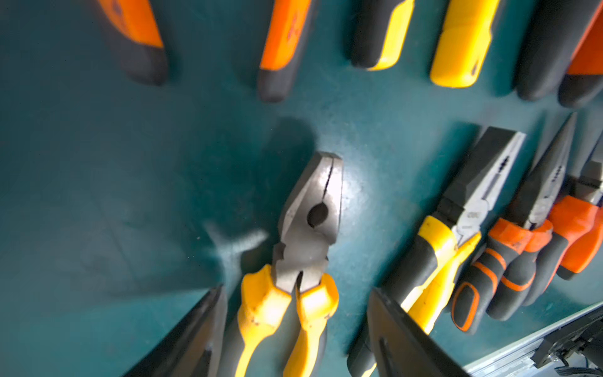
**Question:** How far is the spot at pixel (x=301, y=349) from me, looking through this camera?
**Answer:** 12.0 cm

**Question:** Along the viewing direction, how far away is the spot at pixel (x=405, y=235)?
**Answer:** 13.0 cm

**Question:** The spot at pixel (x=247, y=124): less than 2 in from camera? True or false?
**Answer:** false

